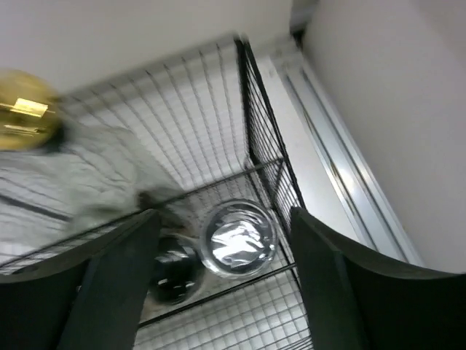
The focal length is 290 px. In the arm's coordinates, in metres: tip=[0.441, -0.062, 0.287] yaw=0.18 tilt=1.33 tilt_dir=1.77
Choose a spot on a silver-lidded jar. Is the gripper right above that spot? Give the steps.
Silver-lidded jar: at (238, 240)
Spot straight below the gripper: (238, 246)
Error right in the image ≈ 0.000 m
Error up in the image ≈ 0.004 m
Image right, in the arm's axes = (cos(yaw), sin(yaw)) = (cos(0.18), sin(0.18)) = (0.984, 0.179)
Image up, in the arm's axes = (-sin(yaw), cos(yaw)) = (-0.179, 0.984)
Move = error right * image right + error up * image up = 0.000 * (0.984, 0.179) + 0.004 * (-0.179, 0.984) = (-0.001, 0.004) m
Goal = tip + move = (0.441, -0.062) + (-0.001, 0.004) = (0.440, -0.058) m
Length of the move = sqrt((-0.001)^2 + 0.004^2) = 0.004 m
Lined up (within 0.02 m)? 0.004 < 0.02, so yes
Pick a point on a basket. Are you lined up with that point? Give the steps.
Basket: at (196, 107)
Spot straight below the gripper: (238, 246)
Error right in the image ≈ -0.078 m
Error up in the image ≈ 0.258 m
Image right, in the arm's axes = (cos(yaw), sin(yaw)) = (cos(0.18), sin(0.18)) = (0.984, 0.179)
Image up, in the arm's axes = (-sin(yaw), cos(yaw)) = (-0.179, 0.984)
Move = error right * image right + error up * image up = -0.078 * (0.984, 0.179) + 0.258 * (-0.179, 0.984) = (-0.123, 0.240) m
Goal = tip + move = (0.441, -0.062) + (-0.123, 0.240) = (0.318, 0.178) m
Length of the move = sqrt((-0.123)^2 + 0.240^2) = 0.270 m
Lined up (within 0.02 m)? 0.270 >= 0.02, so no
